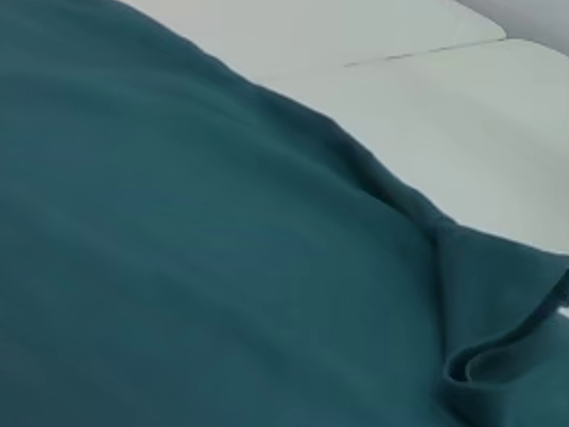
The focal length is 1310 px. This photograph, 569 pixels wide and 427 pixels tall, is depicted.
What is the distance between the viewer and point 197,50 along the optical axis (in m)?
0.653

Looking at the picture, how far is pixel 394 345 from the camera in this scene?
0.474 metres

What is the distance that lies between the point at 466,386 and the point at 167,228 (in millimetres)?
129

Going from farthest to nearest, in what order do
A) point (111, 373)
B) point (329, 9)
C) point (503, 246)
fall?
point (329, 9)
point (503, 246)
point (111, 373)

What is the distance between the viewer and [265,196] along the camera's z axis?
1.802 ft

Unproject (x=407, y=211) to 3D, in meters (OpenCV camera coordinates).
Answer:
(0.053, -0.001, 0.564)

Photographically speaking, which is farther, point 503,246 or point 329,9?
point 329,9

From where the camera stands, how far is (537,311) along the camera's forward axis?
19.75 inches

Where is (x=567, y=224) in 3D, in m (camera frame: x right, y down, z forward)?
(0.137, 0.006, 0.628)

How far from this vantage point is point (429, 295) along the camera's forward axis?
513 millimetres

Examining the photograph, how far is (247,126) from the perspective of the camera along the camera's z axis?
601 mm

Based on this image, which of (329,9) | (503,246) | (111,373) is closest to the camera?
(111,373)

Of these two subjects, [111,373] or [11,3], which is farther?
[11,3]

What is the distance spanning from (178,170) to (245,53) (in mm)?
170

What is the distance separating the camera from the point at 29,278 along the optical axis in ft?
1.459

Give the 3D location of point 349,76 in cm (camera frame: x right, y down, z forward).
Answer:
(3.5, -7.5, 71.9)

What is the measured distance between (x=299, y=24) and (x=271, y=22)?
0.069 feet

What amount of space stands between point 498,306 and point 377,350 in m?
0.067

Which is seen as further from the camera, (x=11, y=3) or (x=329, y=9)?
(x=329, y=9)

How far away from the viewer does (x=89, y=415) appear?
1.285 ft

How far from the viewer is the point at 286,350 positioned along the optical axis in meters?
0.451

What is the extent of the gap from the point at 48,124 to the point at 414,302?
0.548 ft
